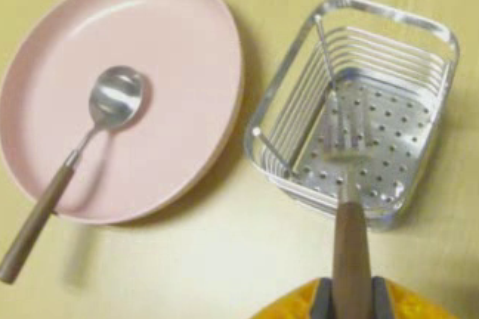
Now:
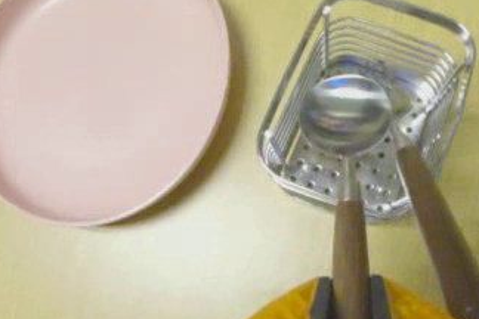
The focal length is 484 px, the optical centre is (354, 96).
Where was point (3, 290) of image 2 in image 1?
[25, 287]
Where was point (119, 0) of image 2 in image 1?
[146, 21]
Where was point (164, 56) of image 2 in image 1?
[186, 72]
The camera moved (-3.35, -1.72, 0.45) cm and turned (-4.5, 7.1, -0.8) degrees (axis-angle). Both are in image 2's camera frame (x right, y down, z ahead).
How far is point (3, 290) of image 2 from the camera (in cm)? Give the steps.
Same point in image 1: (25, 287)
Lens distortion: too large to triangulate
Estimated depth ≈ 24.8 cm
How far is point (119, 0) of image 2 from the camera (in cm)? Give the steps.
Same point in image 1: (146, 21)
Lens distortion: too large to triangulate
Estimated depth ≈ 33.1 cm
